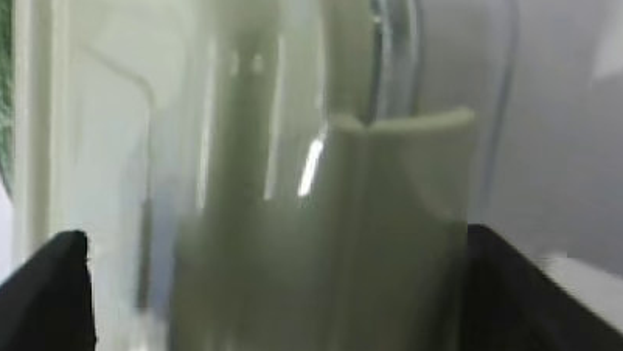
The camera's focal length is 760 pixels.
Prompt: How much space is there between your fingertips and the box located at [238, 163]? Reply in plain English.
Response: The box located at [238, 163] is located 0.027 metres from the end effector's fingertips.

